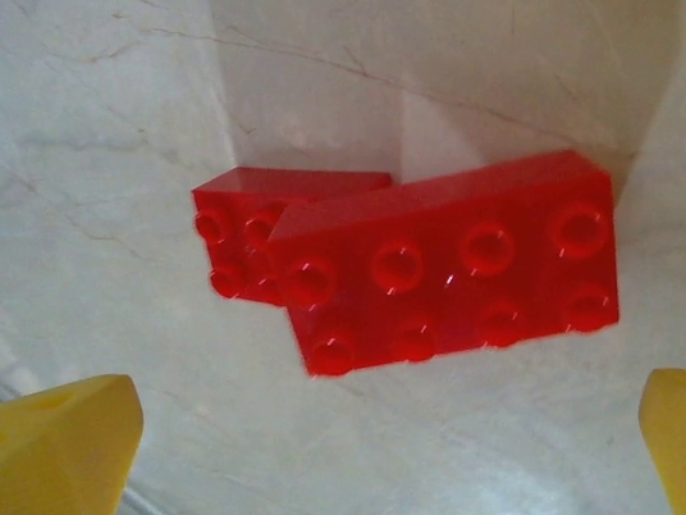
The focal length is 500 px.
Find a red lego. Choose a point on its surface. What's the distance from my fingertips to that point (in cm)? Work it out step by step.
Where the fingertips would meet: pixel (388, 399), depth ≈ 9.3 cm
Red lego: pixel (495, 255), depth ≈ 8.9 cm
Forward = object depth − fingertip depth = 8.9 − 9.3 = -0.4 cm
Right of the fingertips ≈ 1.9 cm
Down from the fingertips ≈ -2.7 cm
Total distance = √(forward² + right² + down²) = √((-0.4)² + 1.9² + (-2.7)²) = 3.3 cm
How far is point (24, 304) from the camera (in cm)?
22.6
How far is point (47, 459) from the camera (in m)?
0.070
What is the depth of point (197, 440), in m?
0.214
